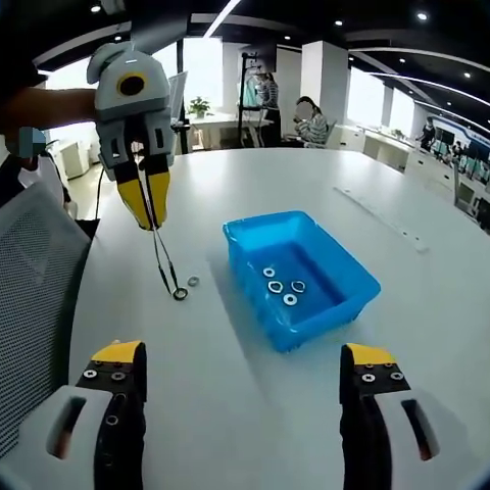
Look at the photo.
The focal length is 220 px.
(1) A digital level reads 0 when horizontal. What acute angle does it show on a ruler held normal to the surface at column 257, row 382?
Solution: About 90°
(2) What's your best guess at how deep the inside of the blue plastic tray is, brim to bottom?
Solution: About 5.0 centimeters
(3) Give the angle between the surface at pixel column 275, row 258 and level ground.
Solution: About 1°
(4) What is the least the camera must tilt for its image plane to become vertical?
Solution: About 38°
